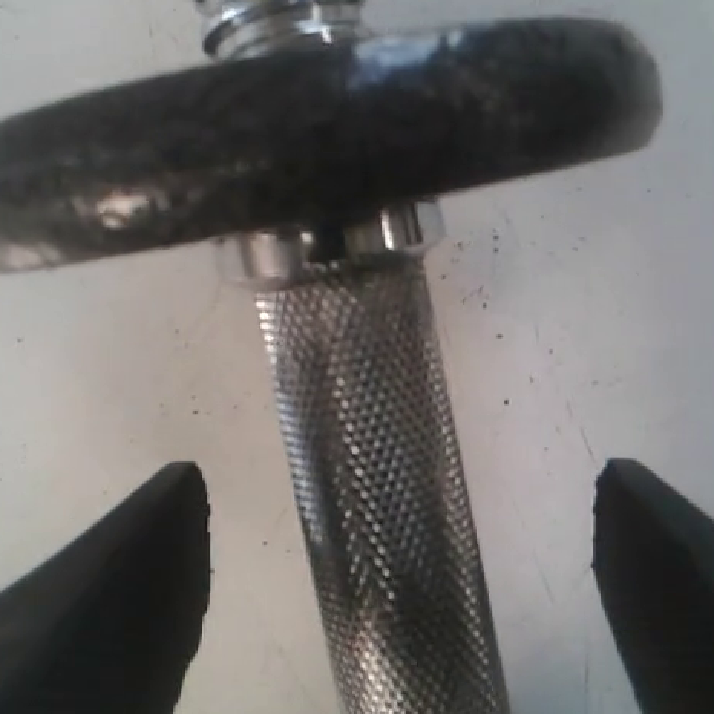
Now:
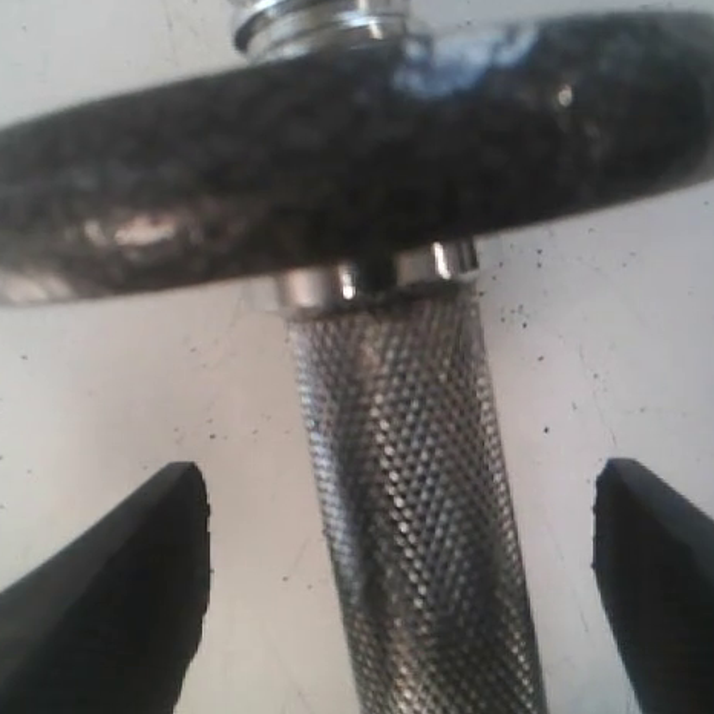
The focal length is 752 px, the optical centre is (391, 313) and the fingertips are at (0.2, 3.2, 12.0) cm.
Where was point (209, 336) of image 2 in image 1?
[190, 318]
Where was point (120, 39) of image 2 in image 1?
[105, 45]
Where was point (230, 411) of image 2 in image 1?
[212, 388]
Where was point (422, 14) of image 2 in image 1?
[369, 22]
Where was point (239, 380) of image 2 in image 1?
[220, 359]
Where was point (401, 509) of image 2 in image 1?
[357, 457]
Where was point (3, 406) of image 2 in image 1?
[1, 385]
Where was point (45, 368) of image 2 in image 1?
[39, 349]
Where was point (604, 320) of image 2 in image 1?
[557, 300]
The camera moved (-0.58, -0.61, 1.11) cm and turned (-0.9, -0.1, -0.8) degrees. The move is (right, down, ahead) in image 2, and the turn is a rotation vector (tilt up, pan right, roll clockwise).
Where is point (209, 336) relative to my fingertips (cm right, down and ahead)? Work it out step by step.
In image 1: (190, 318)
Lens distortion: small
Corrected for the turn = (190, 318) rotated by (0.9, 0.1, 0.8) degrees = (191, 303)
Disparity in y = 303 - 336 = -33 px
Pixels from centre = 303 - 313 = -10 px
Depth = (focal length * move down - pixels from centre * move ahead) / disparity = (752 * (-0.61) - (-10) * 1.11) / (-33) = (-458.72 - (-11.1)) / (-33) = -447.62 / (-33) = 13.6 cm
Right of the camera = (x - centre x) * depth / focal length = (209 - 391) * 13.6 / 752 = -3.3 cm
Down from the camera = (y - centre y) * depth / focal length = (336 - 313) * 13.6 / 752 = 0.4 cm
Offset = (right, down, depth) - fingertips = (-3.3, 0.4, 13.6) - (0.2, 3.2, 12.0) = (-3.5, -2.8, 1.6) cm
Between the fingers? no
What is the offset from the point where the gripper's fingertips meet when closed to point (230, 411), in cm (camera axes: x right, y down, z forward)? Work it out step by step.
In image 1: (212, 388)
Lens distortion: small
Corrected for the turn = (212, 388) rotated by (0.9, 0.1, 0.8) degrees = (213, 374)
Disparity in y = 374 - 411 = -37 px
Pixels from centre = 374 - 313 = 61 px
Depth = (focal length * move down - pixels from centre * move ahead) / disparity = (752 * (-0.61) - 61 * 1.11) / (-37) = (-458.72 - 67.71) / (-37) = -526.43 / (-37) = 14.2 cm
Right of the camera = (x - centre x) * depth / focal length = (230 - 391) * 14.2 / 752 = -3.0 cm
Down from the camera = (y - centre y) * depth / focal length = (411 - 313) * 14.2 / 752 = 1.9 cm
Offset = (right, down, depth) - fingertips = (-3.0, 1.9, 14.2) - (0.2, 3.2, 12.0) = (-3.2, -1.3, 2.2) cm
Between the fingers? no
